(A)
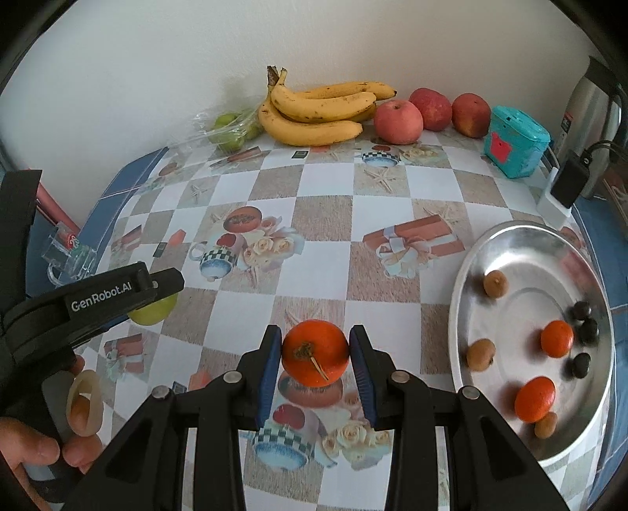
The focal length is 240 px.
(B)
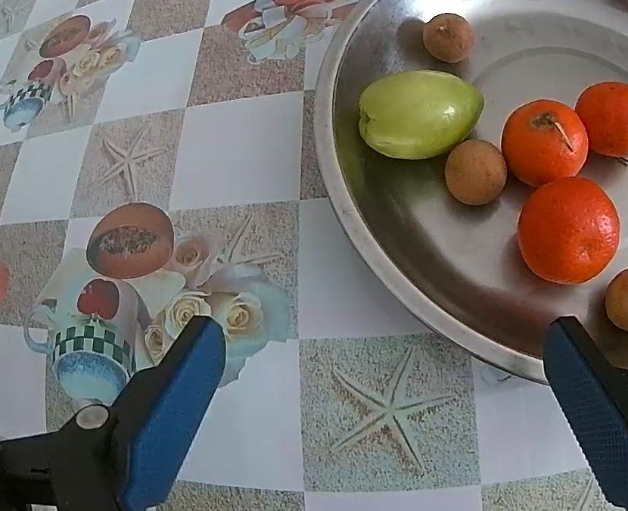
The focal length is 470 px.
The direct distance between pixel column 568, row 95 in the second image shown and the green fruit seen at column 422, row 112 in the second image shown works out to 9 cm.
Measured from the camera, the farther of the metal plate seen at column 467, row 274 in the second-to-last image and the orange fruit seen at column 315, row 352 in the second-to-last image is the metal plate.
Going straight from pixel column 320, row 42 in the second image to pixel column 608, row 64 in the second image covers 16 cm.
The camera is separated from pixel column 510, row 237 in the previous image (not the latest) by 18 cm.
